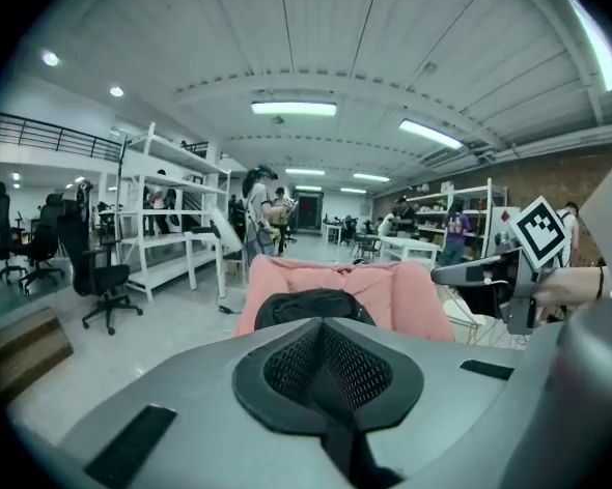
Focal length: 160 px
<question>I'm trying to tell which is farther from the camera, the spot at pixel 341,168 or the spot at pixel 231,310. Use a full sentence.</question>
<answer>Of the two, the spot at pixel 341,168 and the spot at pixel 231,310, the farther is the spot at pixel 341,168.</answer>
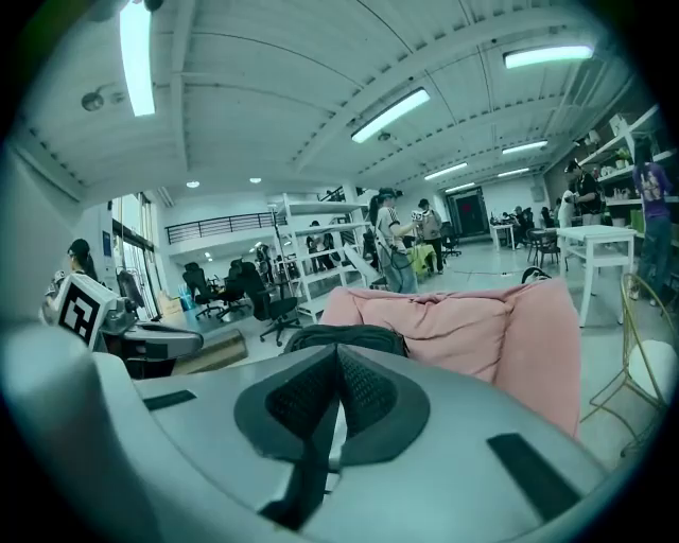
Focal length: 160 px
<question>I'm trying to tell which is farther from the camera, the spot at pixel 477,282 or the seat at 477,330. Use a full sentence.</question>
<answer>Of the two, the spot at pixel 477,282 and the seat at 477,330, the farther is the spot at pixel 477,282.</answer>
